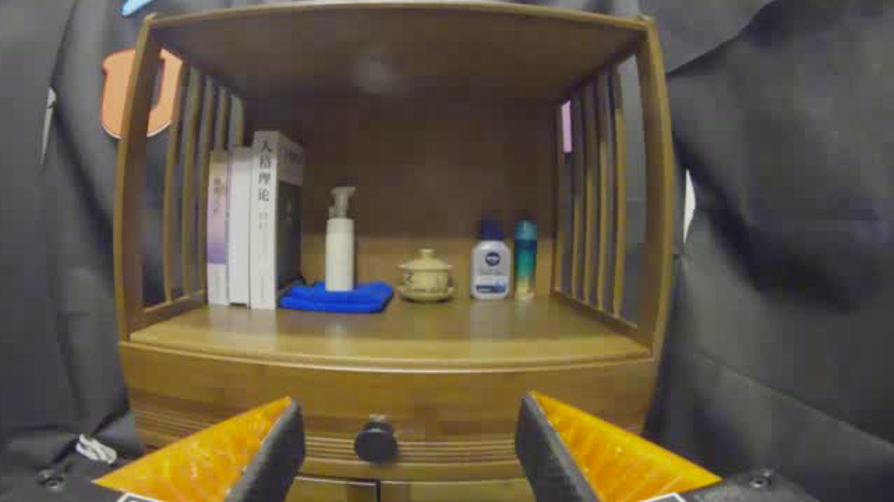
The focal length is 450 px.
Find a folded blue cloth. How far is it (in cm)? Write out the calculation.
Position in the image: (322, 300)
Edge pixels: (279, 298), (389, 298)
Apparent span = 389 − 279 = 110 px
Actual span ≈ 14.9 cm
Depth = focal length × actual span / apparent span = 450 × 14.9 / 110 = 61.0 cm
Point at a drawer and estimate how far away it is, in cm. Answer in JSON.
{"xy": [329, 403], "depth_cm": 37.0}
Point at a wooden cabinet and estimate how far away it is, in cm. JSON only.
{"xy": [389, 374], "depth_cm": 37.1}
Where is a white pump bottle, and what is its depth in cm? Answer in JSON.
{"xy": [341, 241], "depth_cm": 67.7}
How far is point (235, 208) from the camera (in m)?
0.565
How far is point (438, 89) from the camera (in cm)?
66.0
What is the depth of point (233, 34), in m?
0.422
